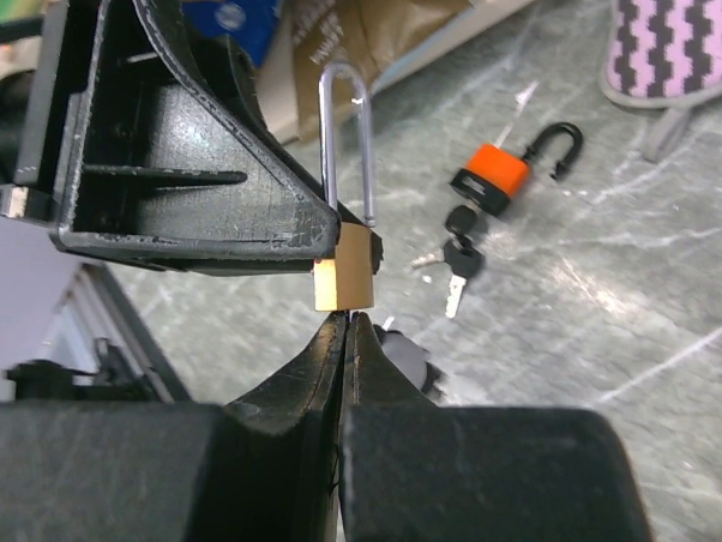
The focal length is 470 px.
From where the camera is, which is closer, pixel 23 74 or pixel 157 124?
pixel 157 124

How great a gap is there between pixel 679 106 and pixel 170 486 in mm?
350

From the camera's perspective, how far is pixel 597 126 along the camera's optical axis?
326mm

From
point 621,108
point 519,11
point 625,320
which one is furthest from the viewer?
point 519,11

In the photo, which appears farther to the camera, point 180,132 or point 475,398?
point 475,398

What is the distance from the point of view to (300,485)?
0.055 metres

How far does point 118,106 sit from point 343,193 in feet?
1.017

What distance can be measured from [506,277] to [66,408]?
1.091ft

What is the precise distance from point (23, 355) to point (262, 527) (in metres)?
0.909

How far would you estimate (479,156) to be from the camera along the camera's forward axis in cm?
35.3

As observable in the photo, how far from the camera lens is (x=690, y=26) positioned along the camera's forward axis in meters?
0.286

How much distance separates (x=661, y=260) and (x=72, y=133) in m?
0.310

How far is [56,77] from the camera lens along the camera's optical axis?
0.150 m

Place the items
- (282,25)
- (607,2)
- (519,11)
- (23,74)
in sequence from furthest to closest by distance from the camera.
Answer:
(282,25) → (519,11) → (607,2) → (23,74)

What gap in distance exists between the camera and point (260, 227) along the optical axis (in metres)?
0.140

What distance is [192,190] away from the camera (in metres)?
0.149

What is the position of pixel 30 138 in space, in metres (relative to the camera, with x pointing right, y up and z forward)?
(-0.106, 0.042, 0.150)

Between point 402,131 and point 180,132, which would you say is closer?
point 180,132

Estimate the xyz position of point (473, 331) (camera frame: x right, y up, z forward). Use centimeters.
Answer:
(8.3, -4.5, 34.7)

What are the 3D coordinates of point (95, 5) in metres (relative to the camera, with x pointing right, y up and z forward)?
(-0.090, 0.090, 0.158)

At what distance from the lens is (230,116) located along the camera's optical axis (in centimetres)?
14.6

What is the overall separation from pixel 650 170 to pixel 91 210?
0.315 metres

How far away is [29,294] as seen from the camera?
0.734m
